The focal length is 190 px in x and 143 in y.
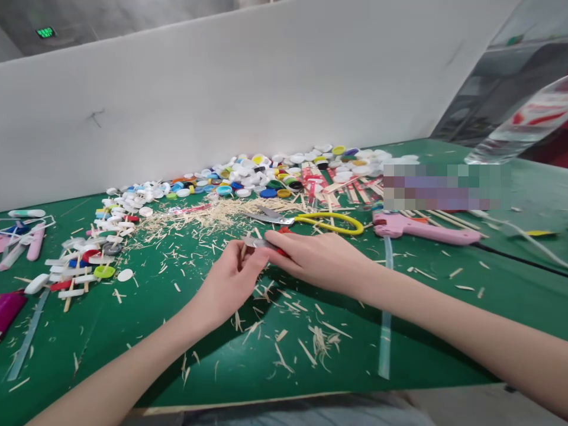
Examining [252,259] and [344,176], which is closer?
[252,259]

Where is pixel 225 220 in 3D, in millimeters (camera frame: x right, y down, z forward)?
(-122, 22, 380)

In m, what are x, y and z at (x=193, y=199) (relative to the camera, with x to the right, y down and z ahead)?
(-0.234, -0.047, 0.447)

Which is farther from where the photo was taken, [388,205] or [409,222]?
[388,205]

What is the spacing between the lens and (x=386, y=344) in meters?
0.236

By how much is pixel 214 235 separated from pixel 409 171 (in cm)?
57.8

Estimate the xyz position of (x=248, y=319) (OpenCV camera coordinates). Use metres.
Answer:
(-0.043, 0.174, 0.229)

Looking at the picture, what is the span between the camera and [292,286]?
27.6 centimetres

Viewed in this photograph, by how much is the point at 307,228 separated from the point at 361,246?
8.5 centimetres

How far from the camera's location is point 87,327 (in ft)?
0.583

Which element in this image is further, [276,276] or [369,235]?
[369,235]

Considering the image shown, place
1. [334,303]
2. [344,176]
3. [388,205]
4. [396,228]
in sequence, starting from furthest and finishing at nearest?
[388,205], [344,176], [396,228], [334,303]

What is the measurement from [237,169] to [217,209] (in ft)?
0.577

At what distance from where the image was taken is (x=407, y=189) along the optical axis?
65.4cm

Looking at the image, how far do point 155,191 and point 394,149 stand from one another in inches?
28.31

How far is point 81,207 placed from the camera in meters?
0.398

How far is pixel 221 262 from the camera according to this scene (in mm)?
214

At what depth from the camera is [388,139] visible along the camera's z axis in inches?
27.99

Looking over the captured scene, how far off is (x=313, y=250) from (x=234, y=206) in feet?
0.822

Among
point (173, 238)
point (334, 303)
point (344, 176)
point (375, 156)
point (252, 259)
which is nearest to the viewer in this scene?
point (252, 259)

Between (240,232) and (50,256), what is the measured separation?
421 millimetres

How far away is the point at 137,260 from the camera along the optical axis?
27.4 cm

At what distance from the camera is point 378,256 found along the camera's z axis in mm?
340
